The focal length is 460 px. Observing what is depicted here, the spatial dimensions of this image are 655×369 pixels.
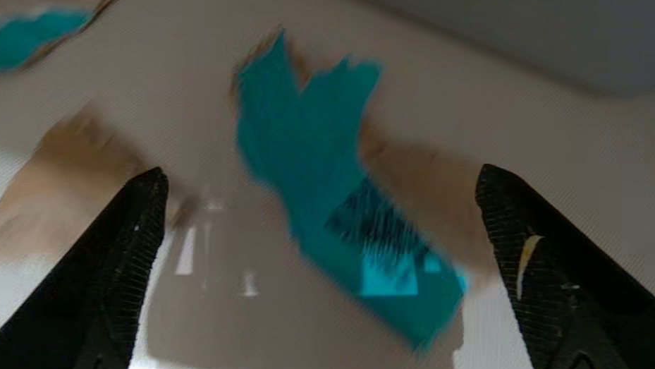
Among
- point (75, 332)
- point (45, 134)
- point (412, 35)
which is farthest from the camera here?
point (412, 35)

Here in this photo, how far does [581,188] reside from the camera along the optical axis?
0.22 meters

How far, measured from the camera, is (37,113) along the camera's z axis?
180 mm

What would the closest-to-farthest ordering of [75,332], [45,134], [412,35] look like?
[75,332], [45,134], [412,35]

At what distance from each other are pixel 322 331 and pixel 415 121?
0.10m

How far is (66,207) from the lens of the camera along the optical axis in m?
0.16

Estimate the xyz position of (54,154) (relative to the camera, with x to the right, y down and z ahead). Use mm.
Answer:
(-108, -12, 169)

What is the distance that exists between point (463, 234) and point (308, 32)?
0.12 m

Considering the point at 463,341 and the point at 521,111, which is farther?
the point at 521,111

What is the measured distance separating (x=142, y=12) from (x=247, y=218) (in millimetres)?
114

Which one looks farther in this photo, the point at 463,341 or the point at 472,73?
the point at 472,73

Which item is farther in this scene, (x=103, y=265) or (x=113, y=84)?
(x=113, y=84)

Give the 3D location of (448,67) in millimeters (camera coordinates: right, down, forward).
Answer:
(57, -57, 226)

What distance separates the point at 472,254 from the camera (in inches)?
7.55

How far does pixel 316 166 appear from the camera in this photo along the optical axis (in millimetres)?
178

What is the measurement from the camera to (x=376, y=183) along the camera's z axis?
0.644ft

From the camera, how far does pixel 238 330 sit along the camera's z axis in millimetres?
164

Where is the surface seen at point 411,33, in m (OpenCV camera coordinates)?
(0.040, -0.073, 0.224)

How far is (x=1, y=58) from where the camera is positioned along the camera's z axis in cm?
18.4

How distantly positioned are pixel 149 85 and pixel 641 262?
0.23 m

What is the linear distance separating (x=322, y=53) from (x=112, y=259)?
0.16 metres

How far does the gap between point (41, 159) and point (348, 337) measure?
13.7cm

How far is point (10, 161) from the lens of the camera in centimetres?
17.1
